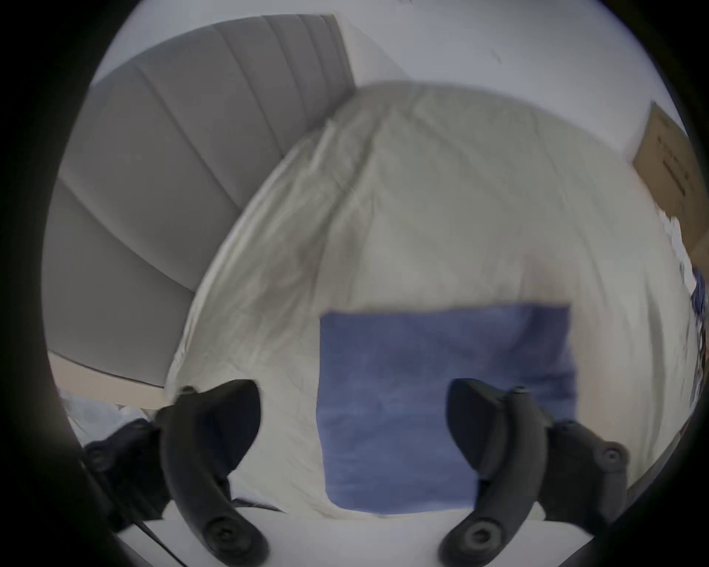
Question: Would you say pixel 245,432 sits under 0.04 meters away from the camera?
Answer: Nope.

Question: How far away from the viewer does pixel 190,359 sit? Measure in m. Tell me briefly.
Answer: The depth of pixel 190,359 is 0.241 meters.

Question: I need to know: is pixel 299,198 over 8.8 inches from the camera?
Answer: Yep.

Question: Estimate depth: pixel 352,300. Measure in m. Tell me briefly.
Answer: Pixel 352,300 is at a depth of 0.233 meters.

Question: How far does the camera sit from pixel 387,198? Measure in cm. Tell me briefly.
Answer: Along the camera's viewing axis, pixel 387,198 is 28.7 centimeters out.

